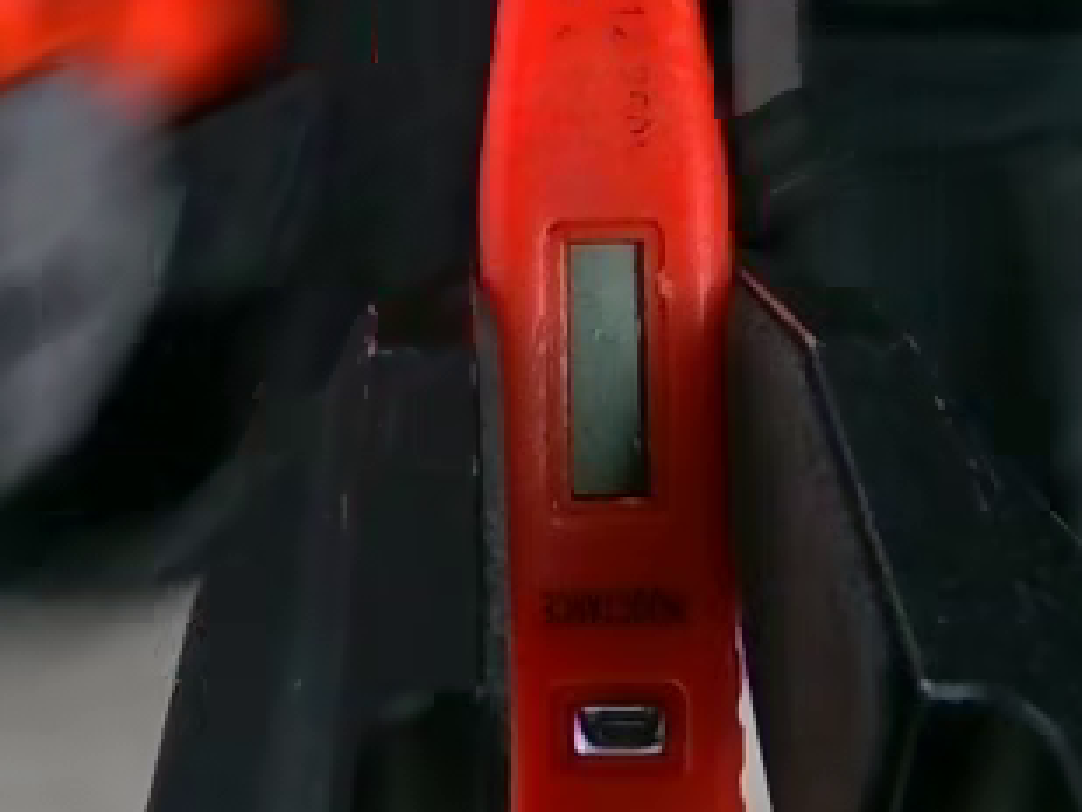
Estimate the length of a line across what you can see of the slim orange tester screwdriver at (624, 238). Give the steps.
True size ≈ 1.6 cm
Opposite edges: (481, 244), (729, 235)
Size in the image = √((729 − 481)² + (244 − 235)²) = 248 px
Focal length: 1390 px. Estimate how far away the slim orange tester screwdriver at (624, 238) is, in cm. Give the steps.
Distance = focal length × true size ÷ size in the image = 1390 × 1.6 ÷ 248 = 9.0 cm
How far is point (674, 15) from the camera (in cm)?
9.0
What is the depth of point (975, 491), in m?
0.067
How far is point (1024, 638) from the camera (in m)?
0.060
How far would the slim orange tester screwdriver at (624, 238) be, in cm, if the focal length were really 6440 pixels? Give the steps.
Distance = focal length × true size ÷ size in the image = 6440 × 1.6 ÷ 248 = 41.5 cm
